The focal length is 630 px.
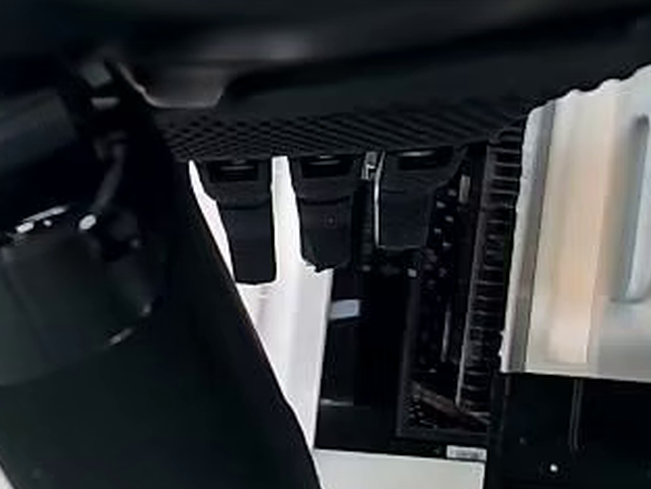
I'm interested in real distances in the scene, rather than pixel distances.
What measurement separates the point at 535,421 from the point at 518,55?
60.0 centimetres

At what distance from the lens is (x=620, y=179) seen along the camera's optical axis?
0.619m

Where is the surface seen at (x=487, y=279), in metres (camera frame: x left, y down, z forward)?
(-0.202, 0.048, 0.835)

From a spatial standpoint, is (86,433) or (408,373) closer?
(86,433)

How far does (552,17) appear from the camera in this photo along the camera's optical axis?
57mm

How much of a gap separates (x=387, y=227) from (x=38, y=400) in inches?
5.33

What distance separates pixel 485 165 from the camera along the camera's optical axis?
2.643ft

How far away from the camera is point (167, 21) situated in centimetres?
5.2

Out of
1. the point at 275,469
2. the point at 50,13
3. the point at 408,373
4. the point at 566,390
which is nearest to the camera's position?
the point at 50,13

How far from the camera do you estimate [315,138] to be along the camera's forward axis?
0.268 ft

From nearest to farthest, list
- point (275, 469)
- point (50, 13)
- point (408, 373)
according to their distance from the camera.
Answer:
1. point (50, 13)
2. point (275, 469)
3. point (408, 373)

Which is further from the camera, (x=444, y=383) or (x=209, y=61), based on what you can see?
(x=444, y=383)

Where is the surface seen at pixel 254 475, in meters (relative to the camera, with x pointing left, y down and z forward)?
(0.008, 0.026, 0.068)

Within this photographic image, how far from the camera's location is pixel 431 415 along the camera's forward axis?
2.681 feet

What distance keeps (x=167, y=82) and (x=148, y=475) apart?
0.131ft

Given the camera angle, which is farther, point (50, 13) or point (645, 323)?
point (645, 323)

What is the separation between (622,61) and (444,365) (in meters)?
0.789

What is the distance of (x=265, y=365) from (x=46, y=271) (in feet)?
0.096

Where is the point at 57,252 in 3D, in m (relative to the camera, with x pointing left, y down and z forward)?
(0.024, 0.001, 0.053)

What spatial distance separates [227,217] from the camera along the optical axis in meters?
0.157

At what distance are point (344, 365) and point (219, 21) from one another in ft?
2.517

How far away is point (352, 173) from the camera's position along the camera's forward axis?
14.8 cm

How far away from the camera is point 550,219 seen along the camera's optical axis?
0.610 m
